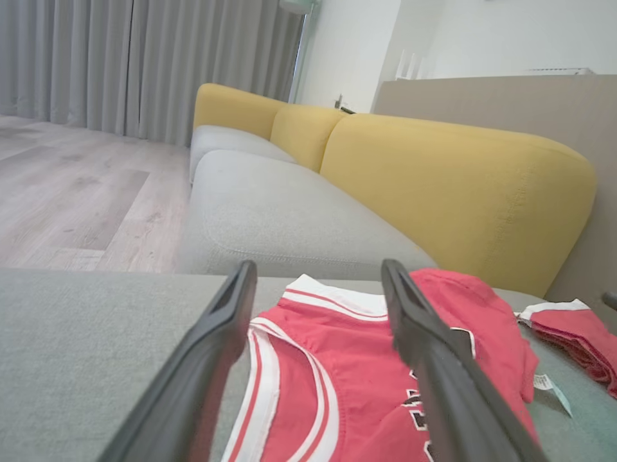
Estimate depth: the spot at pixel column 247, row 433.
~0.6 feet
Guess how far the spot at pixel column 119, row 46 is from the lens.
~9.3 feet
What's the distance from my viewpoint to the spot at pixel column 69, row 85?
~9.2 feet
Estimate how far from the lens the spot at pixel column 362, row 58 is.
~6.6 feet
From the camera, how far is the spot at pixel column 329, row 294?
~1.1 feet
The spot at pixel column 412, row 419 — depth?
~0.7 feet
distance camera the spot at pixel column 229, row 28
~10.0 feet
